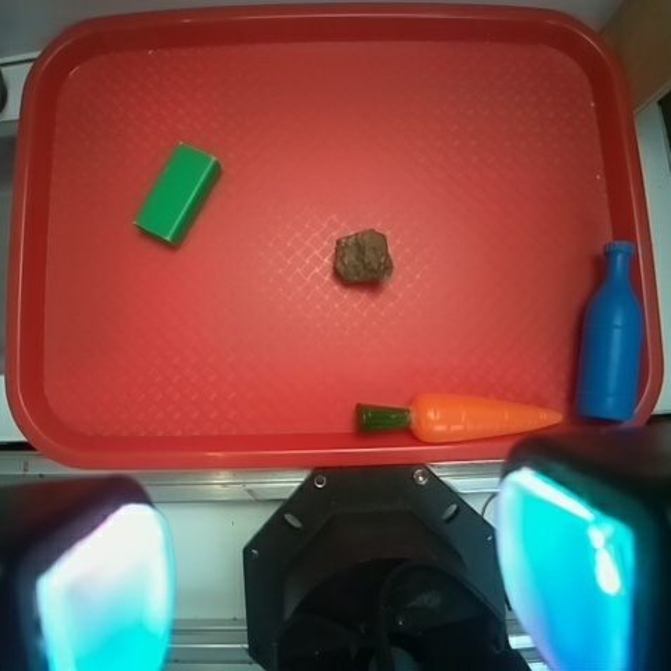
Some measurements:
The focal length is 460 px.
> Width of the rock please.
35 millimeters.
